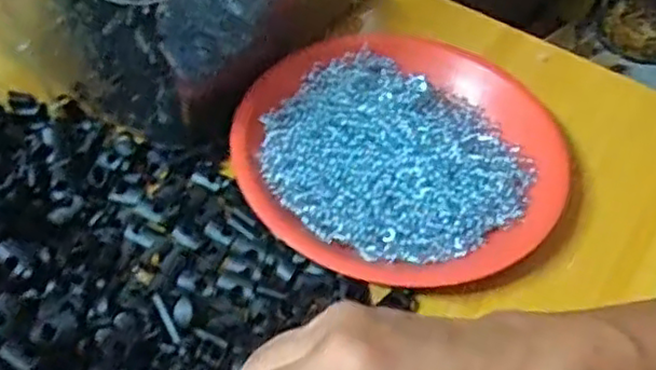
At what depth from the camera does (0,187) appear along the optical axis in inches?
14.35

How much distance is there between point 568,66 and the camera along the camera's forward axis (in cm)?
51.8

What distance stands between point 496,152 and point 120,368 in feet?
0.806

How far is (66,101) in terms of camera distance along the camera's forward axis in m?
0.437

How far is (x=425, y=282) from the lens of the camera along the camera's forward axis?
365 mm

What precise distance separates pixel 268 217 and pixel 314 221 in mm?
26

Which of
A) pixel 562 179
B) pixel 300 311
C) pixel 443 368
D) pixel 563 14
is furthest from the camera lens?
pixel 563 14

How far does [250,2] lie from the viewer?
0.428 metres

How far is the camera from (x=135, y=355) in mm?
336

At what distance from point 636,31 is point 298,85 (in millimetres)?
962

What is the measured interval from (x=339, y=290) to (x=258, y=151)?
0.098m

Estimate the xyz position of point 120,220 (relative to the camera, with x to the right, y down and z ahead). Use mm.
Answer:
(-116, 20, 395)

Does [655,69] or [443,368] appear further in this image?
[655,69]

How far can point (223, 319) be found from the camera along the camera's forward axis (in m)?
0.361

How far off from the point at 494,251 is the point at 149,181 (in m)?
0.202

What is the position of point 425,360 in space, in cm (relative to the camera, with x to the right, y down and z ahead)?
(3.4, 6.1, 24.6)

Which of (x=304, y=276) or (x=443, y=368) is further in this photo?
(x=304, y=276)

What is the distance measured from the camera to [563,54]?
0.521 metres

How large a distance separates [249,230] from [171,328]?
0.247 feet

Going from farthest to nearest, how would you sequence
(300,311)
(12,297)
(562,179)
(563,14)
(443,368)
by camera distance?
(563,14) > (562,179) > (300,311) > (12,297) > (443,368)

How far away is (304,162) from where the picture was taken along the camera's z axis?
408 millimetres

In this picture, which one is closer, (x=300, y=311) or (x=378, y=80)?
(x=300, y=311)

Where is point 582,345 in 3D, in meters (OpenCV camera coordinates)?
(0.095, 0.060, 0.267)
